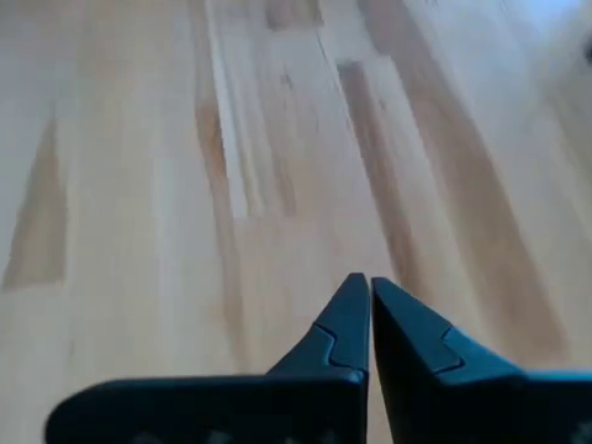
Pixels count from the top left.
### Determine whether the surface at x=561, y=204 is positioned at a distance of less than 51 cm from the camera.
yes

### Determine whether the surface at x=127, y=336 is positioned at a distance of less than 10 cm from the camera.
no

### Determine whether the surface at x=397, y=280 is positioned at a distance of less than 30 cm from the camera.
yes

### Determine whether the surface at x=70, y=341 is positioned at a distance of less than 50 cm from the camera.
yes

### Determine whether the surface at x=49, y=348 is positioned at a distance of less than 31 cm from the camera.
yes

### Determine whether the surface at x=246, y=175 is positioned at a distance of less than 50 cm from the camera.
yes

